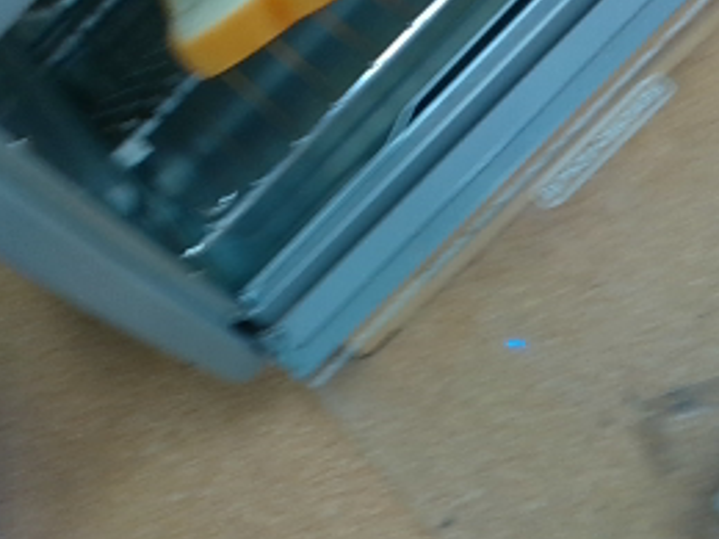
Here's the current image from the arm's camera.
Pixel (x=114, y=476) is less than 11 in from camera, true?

No

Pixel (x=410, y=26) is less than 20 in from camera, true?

Yes

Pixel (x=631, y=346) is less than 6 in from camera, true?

No

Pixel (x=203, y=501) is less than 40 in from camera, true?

Yes

